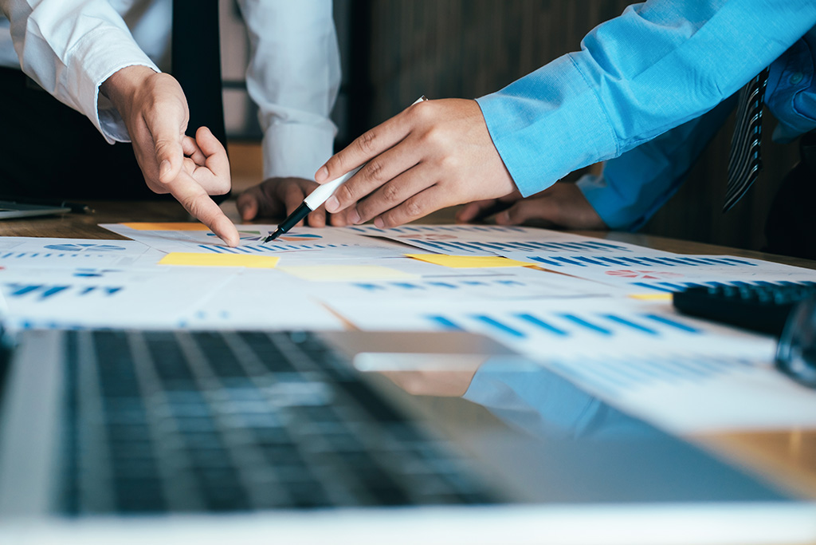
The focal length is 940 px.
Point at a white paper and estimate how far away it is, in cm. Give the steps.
Pixel: (499, 241)
Edges: (347, 229), (668, 253)
Size in the image = sqrt((668 - 347)^2 + (253 - 229)^2) = 322 px
Actual size ≈ 25.2 cm
Depth = focal length * actual size / size in the image = 940 * 25.2 / 322 = 73.6 cm
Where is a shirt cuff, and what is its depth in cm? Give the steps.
Pixel: (548, 125)
Edges: (496, 148), (599, 102)
Size in the image = sqrt((599 - 496)^2 + (148 - 102)^2) = 113 px
Actual size ≈ 7.7 cm
Depth = focal length * actual size / size in the image = 940 * 7.7 / 113 = 64.1 cm
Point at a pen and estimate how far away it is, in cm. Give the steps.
Pixel: (317, 198)
Edges: (264, 242), (425, 100)
Size in the image = sqrt((425 - 264)^2 + (242 - 100)^2) = 215 px
Actual size ≈ 15.4 cm
Depth = focal length * actual size / size in the image = 940 * 15.4 / 215 = 67.3 cm
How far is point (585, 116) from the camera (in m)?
0.641
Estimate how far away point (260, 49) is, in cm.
102.5
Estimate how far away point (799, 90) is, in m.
0.685
